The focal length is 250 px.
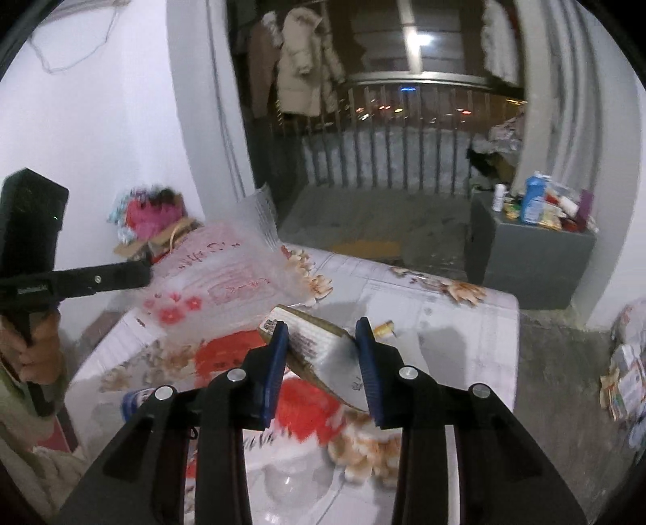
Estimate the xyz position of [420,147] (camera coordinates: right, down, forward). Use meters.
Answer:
(0.892, -1.061, 1.895)

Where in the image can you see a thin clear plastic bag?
(226, 279)

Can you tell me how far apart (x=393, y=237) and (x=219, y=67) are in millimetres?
1483

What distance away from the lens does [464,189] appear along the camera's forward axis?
1.896 meters

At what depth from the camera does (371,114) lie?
6.253 feet

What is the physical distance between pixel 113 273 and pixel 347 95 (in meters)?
2.366

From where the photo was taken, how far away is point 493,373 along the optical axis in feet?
0.746

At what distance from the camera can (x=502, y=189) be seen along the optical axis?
0.687 meters

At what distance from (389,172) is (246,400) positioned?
2386mm

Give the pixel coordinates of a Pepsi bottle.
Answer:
(135, 400)

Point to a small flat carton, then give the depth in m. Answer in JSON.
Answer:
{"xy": [319, 347], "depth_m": 0.104}

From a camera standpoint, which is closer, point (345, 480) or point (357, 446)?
point (345, 480)

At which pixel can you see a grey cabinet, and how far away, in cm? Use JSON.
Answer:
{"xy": [533, 259], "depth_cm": 67.9}

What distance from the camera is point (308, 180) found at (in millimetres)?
2562

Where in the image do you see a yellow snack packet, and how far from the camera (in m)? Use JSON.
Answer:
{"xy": [384, 327], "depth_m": 0.305}

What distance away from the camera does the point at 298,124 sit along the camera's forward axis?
2.158 meters

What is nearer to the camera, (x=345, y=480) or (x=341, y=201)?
(x=345, y=480)

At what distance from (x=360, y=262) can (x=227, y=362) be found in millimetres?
286

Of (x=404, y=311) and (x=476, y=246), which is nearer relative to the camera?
(x=404, y=311)

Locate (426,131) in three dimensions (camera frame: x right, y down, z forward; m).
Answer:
(0.932, -1.183, 1.788)

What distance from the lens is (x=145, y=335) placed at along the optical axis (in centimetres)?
36.0

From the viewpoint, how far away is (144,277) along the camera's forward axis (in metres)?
0.136
